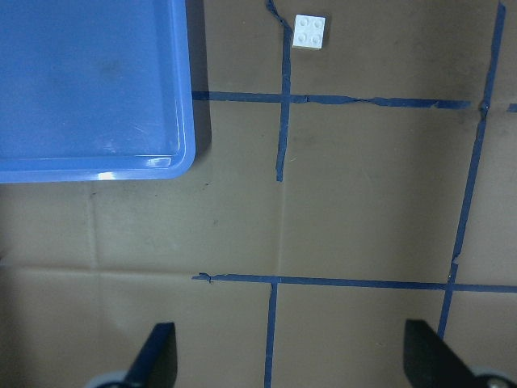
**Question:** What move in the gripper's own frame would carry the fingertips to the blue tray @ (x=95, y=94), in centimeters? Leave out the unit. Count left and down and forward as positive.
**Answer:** (+21.2, -14.4, +31.2)

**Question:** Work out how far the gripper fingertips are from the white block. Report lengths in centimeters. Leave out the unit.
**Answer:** 35.0

